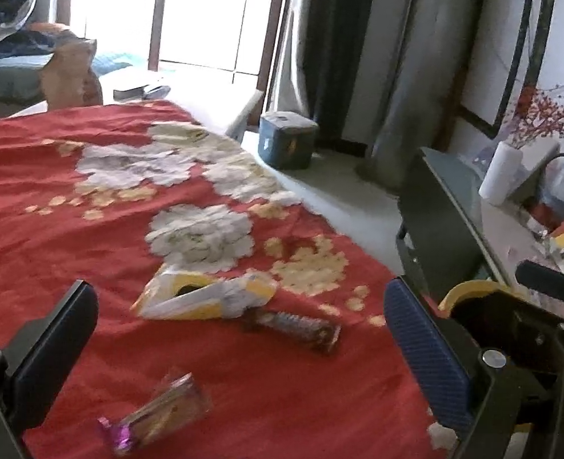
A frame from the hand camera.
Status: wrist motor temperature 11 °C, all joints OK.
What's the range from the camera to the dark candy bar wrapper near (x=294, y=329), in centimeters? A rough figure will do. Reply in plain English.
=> 28 centimetres or so.
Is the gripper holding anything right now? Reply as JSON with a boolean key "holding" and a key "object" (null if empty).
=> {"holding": false, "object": null}
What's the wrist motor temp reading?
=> The wrist motor temperature is 11 °C.
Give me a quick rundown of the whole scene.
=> A red cloth with a white and gold floral pattern fills most of the view, with a few wrappers lying on it. Behind it are a pale floor, a boxy blue-grey item, dark curtains and bright windows. A dark table with a white cylinder on it stands on the right, near a yellow-rimmed bin.
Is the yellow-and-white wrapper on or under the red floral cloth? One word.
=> On
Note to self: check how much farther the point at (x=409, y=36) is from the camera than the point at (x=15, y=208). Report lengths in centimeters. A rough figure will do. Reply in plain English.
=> By about 125 centimetres.
